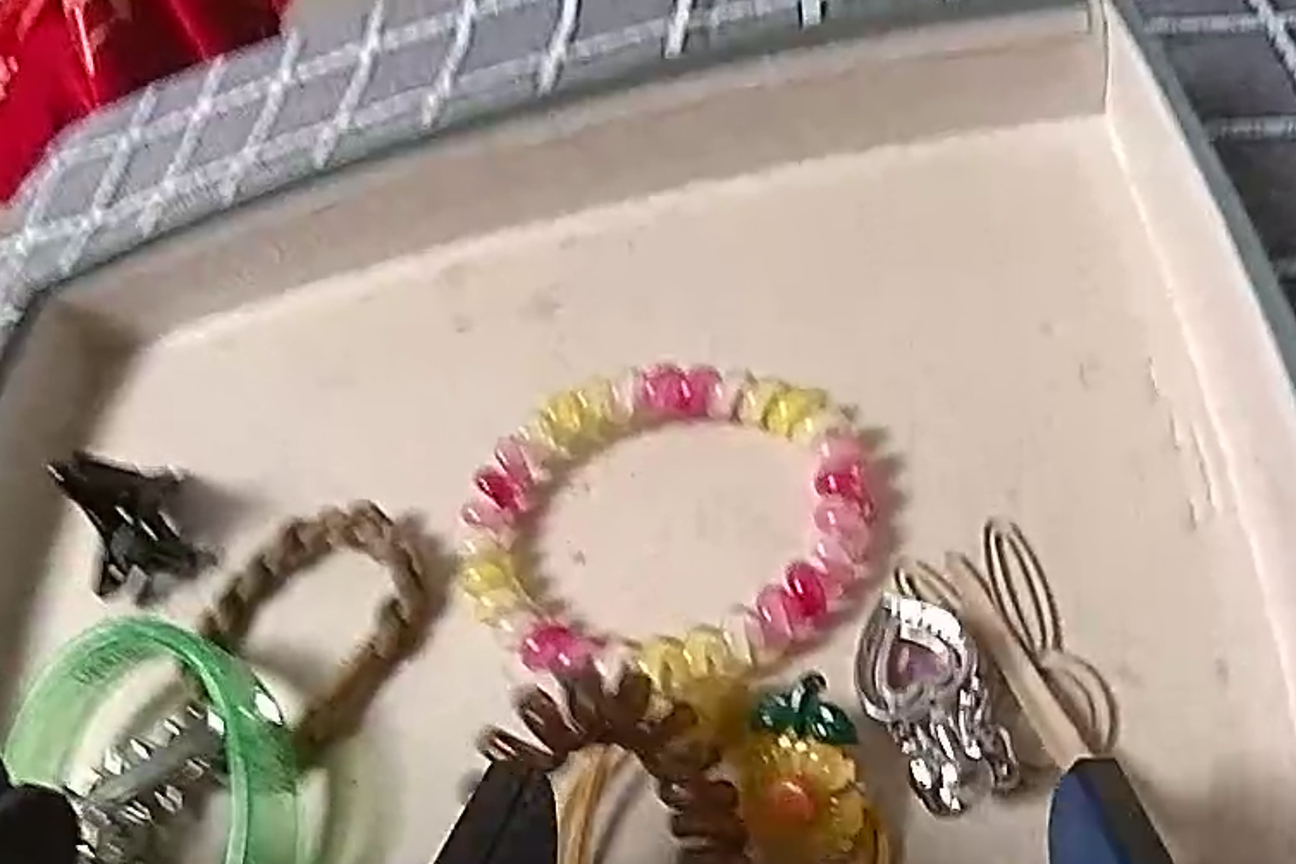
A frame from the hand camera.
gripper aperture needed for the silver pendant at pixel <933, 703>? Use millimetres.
19 mm
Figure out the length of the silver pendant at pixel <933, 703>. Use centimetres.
3.3 cm
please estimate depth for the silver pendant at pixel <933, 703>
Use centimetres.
15.0 cm
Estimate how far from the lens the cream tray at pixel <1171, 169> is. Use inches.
6.8 in
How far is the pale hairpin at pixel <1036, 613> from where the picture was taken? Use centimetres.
15.9 cm
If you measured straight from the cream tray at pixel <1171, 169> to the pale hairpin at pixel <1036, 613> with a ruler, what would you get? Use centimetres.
8.3 cm
